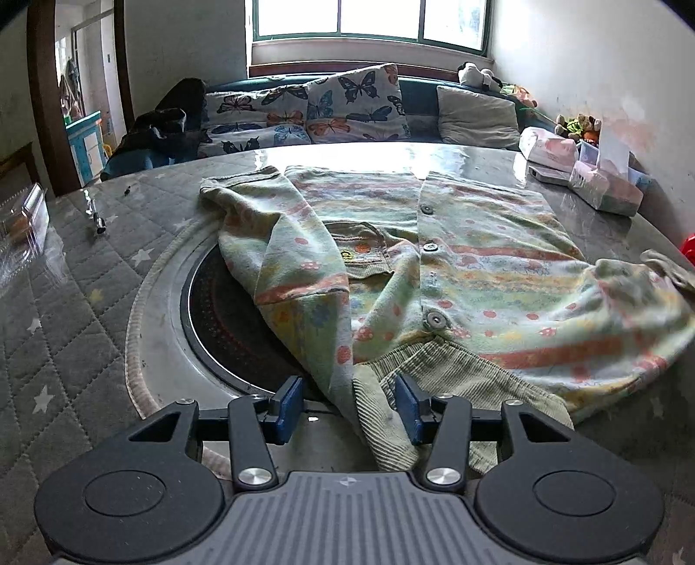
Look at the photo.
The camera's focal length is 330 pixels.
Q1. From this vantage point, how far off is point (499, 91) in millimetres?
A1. About 1754 millimeters

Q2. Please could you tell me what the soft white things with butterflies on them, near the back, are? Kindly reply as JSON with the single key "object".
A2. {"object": "cushions"}

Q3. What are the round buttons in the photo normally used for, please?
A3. Fastening clothing

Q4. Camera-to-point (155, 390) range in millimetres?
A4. About 164 millimeters

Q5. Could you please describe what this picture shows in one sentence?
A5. A robot gripper's two black jaws reach toward a colourful, patterned button-up garment spread over a grey surface, with cushions and a window in the background.

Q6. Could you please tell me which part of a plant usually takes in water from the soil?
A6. The roots

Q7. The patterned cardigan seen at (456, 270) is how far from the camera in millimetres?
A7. About 249 millimeters

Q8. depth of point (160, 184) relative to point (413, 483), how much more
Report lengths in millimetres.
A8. About 328 millimeters

